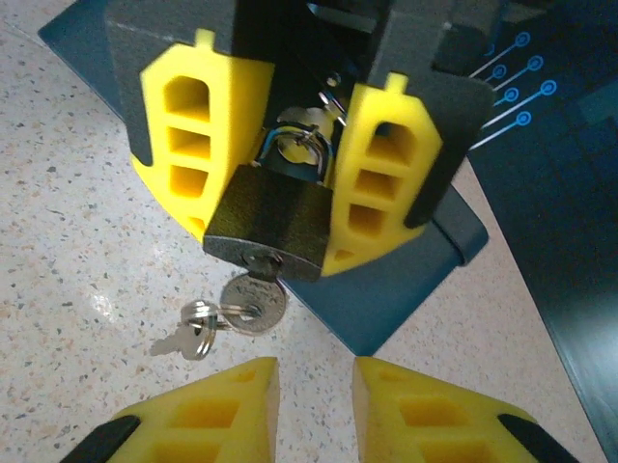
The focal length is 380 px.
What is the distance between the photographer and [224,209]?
98mm

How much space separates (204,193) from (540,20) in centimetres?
54.6

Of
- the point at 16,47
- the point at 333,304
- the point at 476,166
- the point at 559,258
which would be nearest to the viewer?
the point at 333,304

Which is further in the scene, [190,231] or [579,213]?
[579,213]

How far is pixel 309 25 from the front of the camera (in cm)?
11.9

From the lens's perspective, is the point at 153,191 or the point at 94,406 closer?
the point at 153,191

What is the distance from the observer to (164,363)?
19.7cm

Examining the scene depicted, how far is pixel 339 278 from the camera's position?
13.9 centimetres

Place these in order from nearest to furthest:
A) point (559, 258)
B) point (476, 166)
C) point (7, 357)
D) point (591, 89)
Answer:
point (7, 357)
point (591, 89)
point (559, 258)
point (476, 166)

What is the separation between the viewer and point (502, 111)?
19.98 inches

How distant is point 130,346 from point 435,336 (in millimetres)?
258

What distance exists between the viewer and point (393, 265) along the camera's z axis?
0.14 m

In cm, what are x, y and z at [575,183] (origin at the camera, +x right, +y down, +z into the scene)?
(32.4, -6.3, 45.7)

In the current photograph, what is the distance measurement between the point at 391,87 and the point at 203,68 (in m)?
0.04

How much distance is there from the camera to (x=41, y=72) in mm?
214

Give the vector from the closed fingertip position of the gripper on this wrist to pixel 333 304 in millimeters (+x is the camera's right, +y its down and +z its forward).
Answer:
(7, -9, 47)

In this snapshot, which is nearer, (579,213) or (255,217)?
(255,217)

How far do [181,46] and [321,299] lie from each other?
9.3cm

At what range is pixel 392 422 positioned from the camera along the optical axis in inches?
2.41

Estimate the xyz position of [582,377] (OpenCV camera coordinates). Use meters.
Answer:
(0.344, 0.180, 0.473)

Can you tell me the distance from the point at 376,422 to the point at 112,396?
0.16 meters

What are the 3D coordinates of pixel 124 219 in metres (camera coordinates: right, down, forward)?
(-0.105, -0.009, 0.212)

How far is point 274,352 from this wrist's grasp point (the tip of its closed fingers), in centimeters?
15.3

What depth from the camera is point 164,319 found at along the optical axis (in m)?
0.20

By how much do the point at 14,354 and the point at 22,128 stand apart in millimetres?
116

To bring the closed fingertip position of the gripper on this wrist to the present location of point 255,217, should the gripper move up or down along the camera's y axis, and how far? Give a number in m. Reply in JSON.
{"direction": "up", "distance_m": 0.039}

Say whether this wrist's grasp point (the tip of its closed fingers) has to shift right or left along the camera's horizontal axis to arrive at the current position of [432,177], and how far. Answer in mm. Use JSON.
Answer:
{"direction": "right", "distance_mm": 27}
